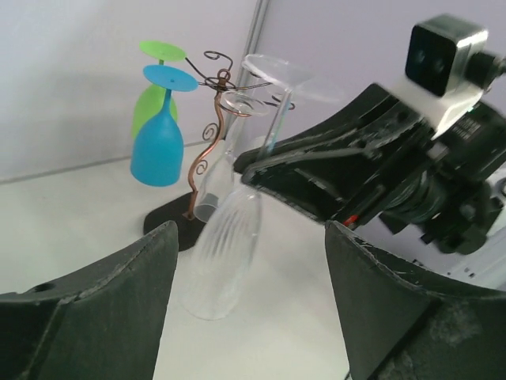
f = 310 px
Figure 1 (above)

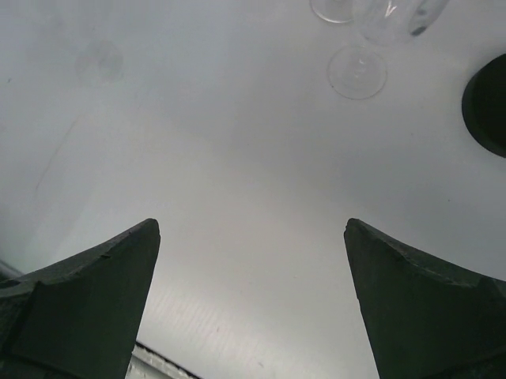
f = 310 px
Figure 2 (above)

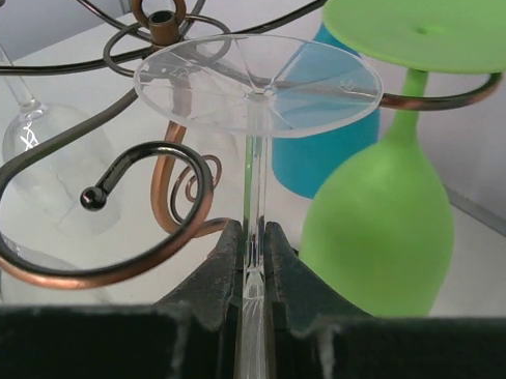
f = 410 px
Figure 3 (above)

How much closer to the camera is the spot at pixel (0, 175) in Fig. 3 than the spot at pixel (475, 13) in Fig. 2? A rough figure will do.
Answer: 261 mm
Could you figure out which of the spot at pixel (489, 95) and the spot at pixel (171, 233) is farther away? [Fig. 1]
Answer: The spot at pixel (489, 95)
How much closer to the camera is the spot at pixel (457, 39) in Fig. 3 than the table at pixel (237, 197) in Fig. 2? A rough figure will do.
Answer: 223 mm
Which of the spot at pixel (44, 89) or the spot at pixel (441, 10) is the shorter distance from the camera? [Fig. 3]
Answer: The spot at pixel (441, 10)
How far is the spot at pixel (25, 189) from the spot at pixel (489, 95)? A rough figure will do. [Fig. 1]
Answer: 976 mm
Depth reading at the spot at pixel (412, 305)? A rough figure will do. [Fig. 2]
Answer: 86 mm
